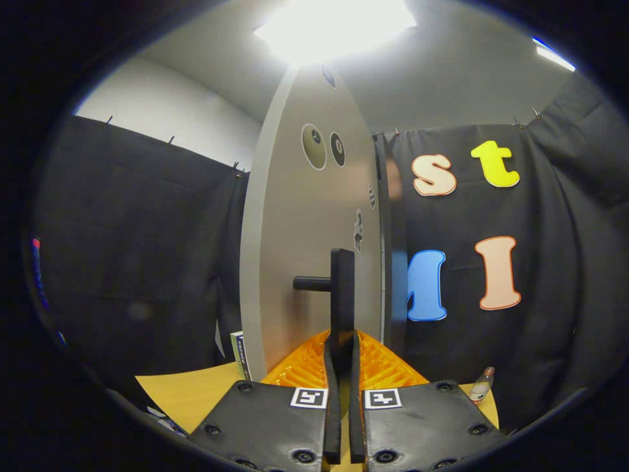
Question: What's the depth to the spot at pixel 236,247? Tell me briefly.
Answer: I'd say 1.170 m.

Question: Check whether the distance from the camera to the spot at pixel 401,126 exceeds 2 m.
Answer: No.

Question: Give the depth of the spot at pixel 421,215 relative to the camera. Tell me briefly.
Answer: Depth: 0.785 m.

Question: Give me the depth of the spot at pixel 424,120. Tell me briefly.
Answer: The spot at pixel 424,120 sits about 1.390 m away.

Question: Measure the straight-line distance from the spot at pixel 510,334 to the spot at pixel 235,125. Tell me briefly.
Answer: It comes to 2.685 m.

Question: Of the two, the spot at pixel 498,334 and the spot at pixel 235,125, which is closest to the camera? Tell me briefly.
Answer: The spot at pixel 498,334 is closer to the camera.

